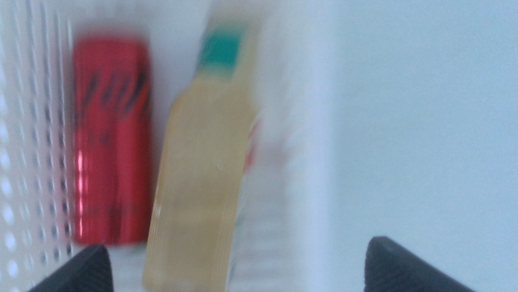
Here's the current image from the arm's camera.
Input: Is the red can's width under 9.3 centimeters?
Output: yep
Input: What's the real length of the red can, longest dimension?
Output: around 12.8 centimeters
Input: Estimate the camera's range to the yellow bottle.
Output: around 23.1 centimeters
